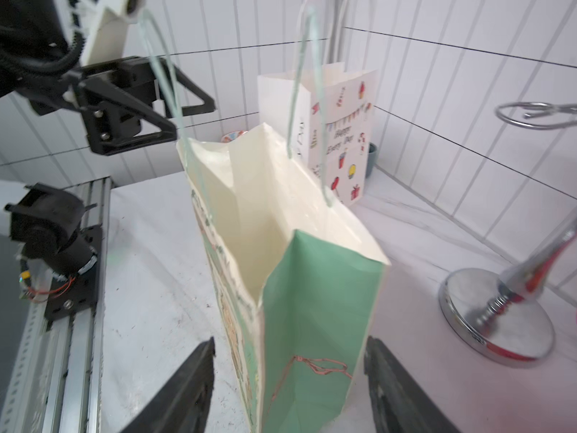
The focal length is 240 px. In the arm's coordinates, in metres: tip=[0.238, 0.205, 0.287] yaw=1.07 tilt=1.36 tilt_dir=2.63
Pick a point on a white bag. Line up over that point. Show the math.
White bag: at (350, 87)
Spot straight below the gripper: below the image
Gap right in the image: about 0.099 m
Gap up in the image: about 0.393 m
Image right, in the arm's axes = (cos(yaw), sin(yaw)) = (cos(1.07), sin(1.07)) = (0.480, 0.877)
Image up, in the arm's axes = (-sin(yaw), cos(yaw)) = (-0.877, 0.480)
Move = gap right * image right + gap up * image up = 0.099 * (0.480, 0.877) + 0.393 * (-0.877, 0.480) = (-0.297, 0.275) m
Target = tip + move = (0.238, 0.205) + (-0.297, 0.275) = (-0.059, 0.480) m
Length of the move = sqrt((-0.297)^2 + 0.275^2) = 0.405 m
Lined up to begin with (within 0.02 m)? 0.405 >= 0.02, so no
